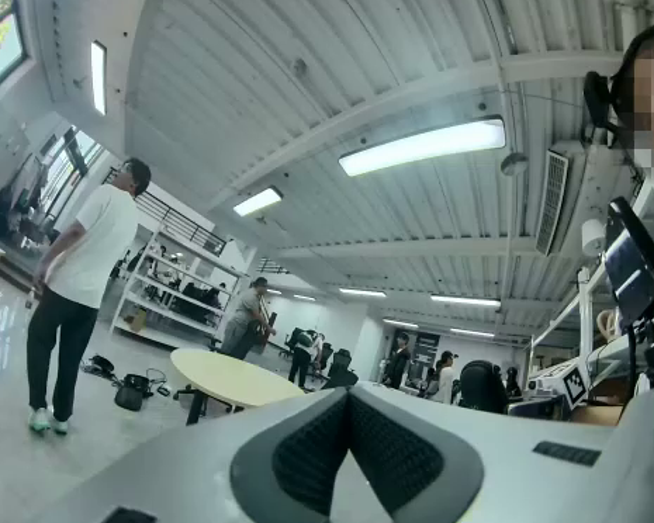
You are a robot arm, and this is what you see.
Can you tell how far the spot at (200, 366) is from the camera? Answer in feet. 3.9
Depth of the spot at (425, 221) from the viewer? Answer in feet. 8.2
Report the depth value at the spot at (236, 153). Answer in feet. 8.3
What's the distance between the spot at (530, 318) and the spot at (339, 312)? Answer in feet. 15.6
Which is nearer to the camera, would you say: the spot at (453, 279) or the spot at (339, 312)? spot at (453, 279)
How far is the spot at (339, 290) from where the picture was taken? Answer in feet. 16.8
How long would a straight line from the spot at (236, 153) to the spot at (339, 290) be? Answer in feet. 12.0
